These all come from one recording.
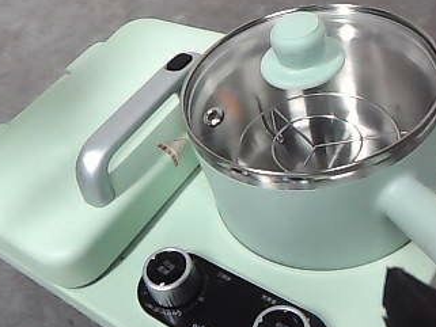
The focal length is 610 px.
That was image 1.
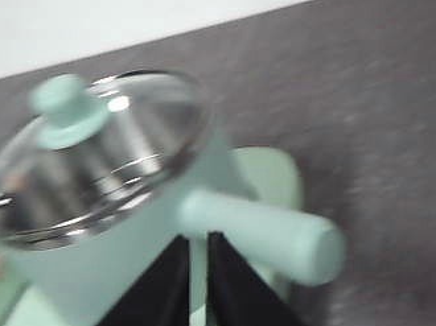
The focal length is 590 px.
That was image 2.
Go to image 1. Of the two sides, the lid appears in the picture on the right.
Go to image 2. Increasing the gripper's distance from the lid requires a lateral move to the right.
